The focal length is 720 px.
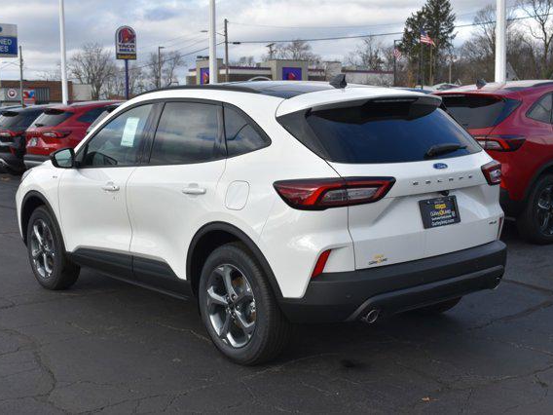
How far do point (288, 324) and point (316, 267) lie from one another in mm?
525

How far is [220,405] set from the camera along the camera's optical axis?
390cm

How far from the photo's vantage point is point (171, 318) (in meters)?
5.52

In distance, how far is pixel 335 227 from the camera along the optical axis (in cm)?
390

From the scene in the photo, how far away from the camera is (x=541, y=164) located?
25.3 ft

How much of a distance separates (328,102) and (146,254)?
1.71 m

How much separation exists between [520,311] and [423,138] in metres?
1.94

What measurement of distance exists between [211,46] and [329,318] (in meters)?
18.8

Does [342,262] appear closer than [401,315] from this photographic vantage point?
Yes

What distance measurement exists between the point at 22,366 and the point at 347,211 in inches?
89.1

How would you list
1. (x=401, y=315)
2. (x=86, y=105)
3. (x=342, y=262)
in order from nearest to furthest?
(x=342, y=262), (x=401, y=315), (x=86, y=105)

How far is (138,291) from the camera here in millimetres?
6322

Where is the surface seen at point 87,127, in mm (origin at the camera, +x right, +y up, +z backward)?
(-3687, 1564, -14058)

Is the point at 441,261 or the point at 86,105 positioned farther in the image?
the point at 86,105

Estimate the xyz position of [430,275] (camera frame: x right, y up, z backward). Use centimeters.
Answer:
(89, -39, -417)

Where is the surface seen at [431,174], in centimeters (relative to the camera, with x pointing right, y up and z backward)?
(91, 19, -424)

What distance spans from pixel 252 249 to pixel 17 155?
13.2 metres

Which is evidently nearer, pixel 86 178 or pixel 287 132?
pixel 287 132

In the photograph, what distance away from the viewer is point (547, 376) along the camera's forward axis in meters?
4.29

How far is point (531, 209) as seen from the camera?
7795 mm

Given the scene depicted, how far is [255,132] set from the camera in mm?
4382

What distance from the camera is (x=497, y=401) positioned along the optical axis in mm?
3923

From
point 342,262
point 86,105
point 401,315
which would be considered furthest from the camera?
point 86,105
